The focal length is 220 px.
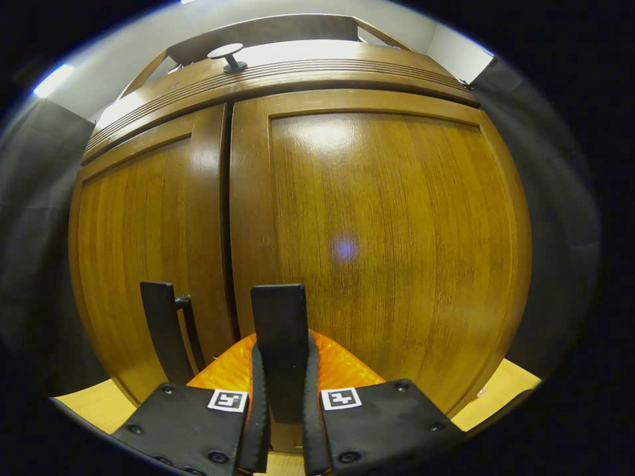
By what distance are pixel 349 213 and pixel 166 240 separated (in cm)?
15.0

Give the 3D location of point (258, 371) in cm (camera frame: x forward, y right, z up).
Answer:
(8.2, -2.6, -7.4)

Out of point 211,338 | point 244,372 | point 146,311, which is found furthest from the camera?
point 211,338

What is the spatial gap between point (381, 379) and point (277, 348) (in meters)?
0.060

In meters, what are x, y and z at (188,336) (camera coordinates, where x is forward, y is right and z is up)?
(0.129, -0.099, -0.091)

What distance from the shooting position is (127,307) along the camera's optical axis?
0.141m

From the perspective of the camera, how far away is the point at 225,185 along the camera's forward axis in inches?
5.79

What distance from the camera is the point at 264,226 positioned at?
0.144 meters

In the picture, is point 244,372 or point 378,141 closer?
point 244,372

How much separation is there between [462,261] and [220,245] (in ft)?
0.609

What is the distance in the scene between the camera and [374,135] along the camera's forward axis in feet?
0.481

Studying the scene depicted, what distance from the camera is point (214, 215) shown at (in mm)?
140

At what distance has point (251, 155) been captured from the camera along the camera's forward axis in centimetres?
14.7

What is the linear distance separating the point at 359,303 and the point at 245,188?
12.4 cm

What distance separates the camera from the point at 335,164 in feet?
0.479

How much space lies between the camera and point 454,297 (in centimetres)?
13.8

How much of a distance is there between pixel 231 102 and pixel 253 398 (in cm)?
25.4

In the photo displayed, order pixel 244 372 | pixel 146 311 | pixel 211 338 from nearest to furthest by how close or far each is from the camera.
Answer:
pixel 244 372
pixel 146 311
pixel 211 338

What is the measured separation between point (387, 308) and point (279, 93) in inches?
9.10

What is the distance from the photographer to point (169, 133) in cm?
14.9

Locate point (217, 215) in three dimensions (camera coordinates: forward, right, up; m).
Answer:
(0.140, -0.072, 0.019)

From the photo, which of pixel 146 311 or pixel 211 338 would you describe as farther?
pixel 211 338

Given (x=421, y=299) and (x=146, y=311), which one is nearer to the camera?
(x=146, y=311)
